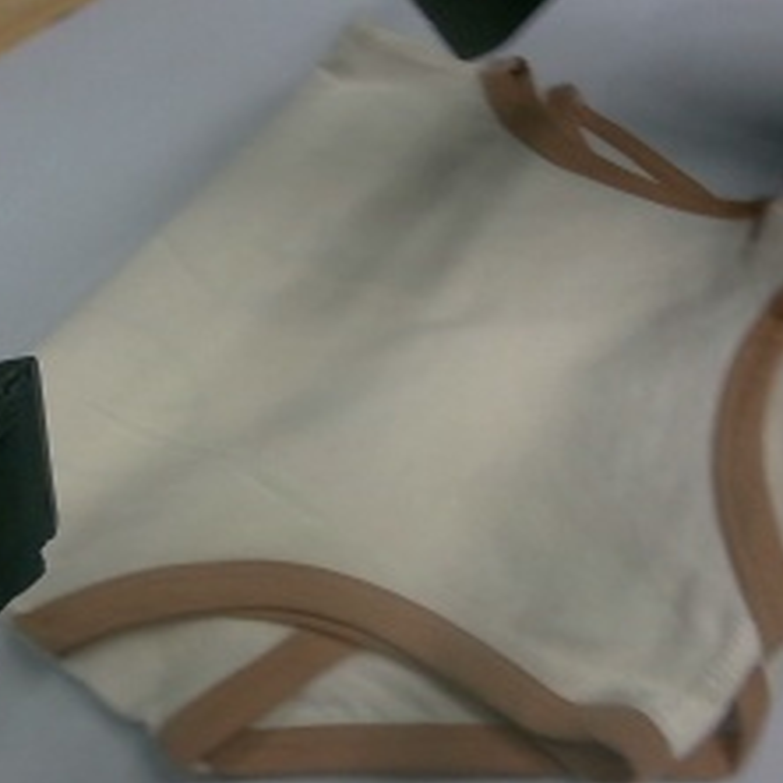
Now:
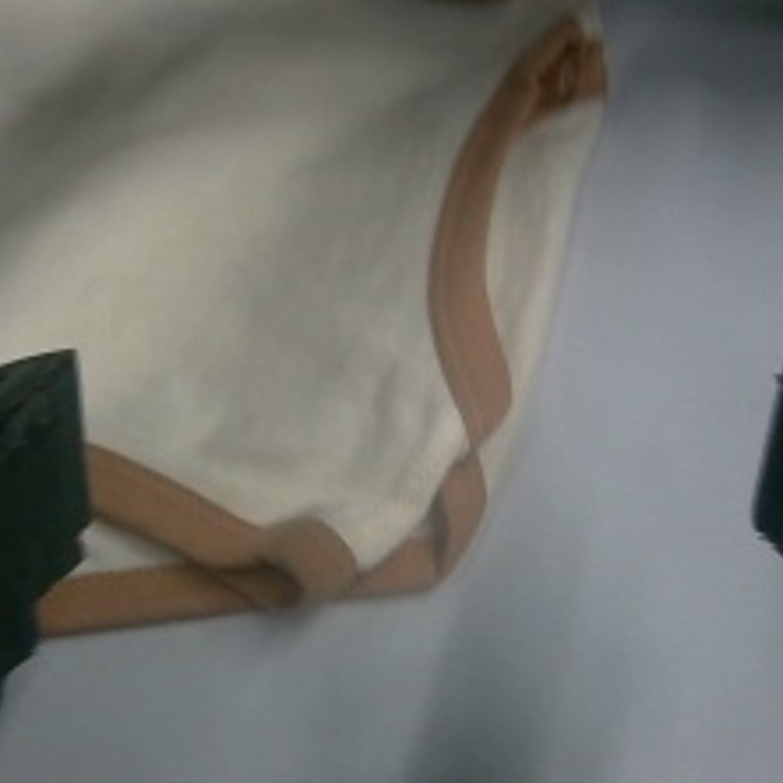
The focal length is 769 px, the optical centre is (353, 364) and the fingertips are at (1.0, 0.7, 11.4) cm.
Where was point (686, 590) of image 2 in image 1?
out of view
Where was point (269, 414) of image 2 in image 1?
[577, 601]
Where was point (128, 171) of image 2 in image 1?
[428, 355]
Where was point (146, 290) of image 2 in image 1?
[457, 471]
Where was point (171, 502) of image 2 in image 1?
[493, 669]
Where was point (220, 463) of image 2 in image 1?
[534, 640]
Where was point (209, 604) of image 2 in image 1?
[529, 767]
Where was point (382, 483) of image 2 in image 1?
[683, 679]
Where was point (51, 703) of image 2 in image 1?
out of view
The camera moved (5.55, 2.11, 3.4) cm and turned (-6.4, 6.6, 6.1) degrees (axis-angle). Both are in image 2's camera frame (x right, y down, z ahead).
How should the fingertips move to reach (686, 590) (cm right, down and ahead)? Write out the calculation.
Same point in image 1: out of view, so can't triangulate
Estimated depth ≈ 14.8 cm
Right of the camera = (x - centre x) * depth / focal length = (686 - 353) * 14.8 / 769 = 6.4 cm
Down from the camera = (y - centre y) * depth / focal length = (590 - 364) * 14.8 / 769 = 4.3 cm
From the fingertips = (right, down, depth) - fingertips = (6.4, 4.3, 14.8) - (1.0, 0.7, 11.4) = (5.4, 3.6, 3.4) cm
Would closing now pinch that exact spot? no
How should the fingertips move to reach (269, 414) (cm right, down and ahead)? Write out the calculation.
Same point in image 1: (577, 601)
Lens distortion: small
Corrected for the turn = (577, 601) rotated by (6.4, -6.6, -6.1) degrees = (497, 486)
Shift in x = 497 - 269 = 228 px
Pixels from centre = 497 - 353 = 144 px
Depth = (focal length * move right - pixels from centre * move ahead) / shift = (769 * 5.55 - 144 * 3.4) / 228 = (4267.95 - 489.6) / 228 = 3778.35 / 228 = 16.6 cm
Right of the camera = (x - centre x) * depth / focal length = (269 - 353) * 16.6 / 769 = -1.8 cm
Down from the camera = (y - centre y) * depth / focal length = (414 - 364) * 16.6 / 769 = 1.1 cm
From the fingertips = (right, down, depth) - fingertips = (-1.8, 1.1, 16.6) - (1.0, 0.7, 11.4) = (-2.8, 0.4, 5.2) cm
Would closing now pinch that exact spot? no
